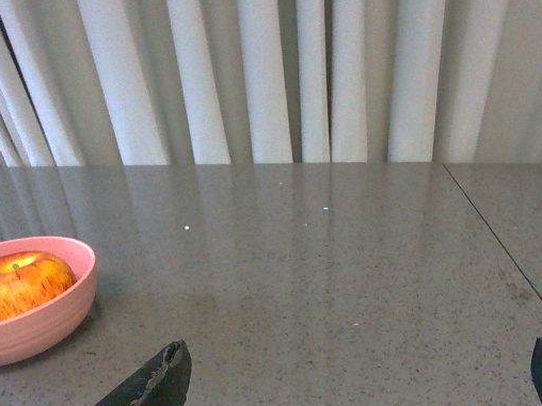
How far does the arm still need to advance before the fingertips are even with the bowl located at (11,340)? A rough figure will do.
5 in
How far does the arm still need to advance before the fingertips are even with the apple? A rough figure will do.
6 in
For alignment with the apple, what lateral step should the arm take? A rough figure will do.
left 8 in
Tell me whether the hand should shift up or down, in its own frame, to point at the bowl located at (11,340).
down
